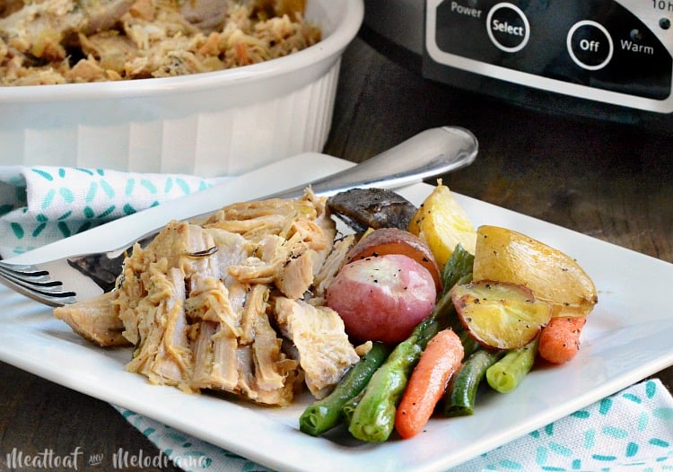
<question>How broad is the red potato at column 382, row 297? (in centimeters)</question>
<answer>Roughly 4 centimeters.</answer>
<question>How broad is the green bean at column 402, row 364? (in centimeters)</question>
<answer>Roughly 1 centimeter.</answer>
<question>Give me the range from the camera to the baby carrot at column 428, row 382. (in centimeters)</question>
<answer>It's roughly 55 centimeters from the lens.</answer>
<question>Longest visible extent of the roasted potato at column 534, row 270? (in centimeters)</question>
<answer>Approximately 5 centimeters.</answer>
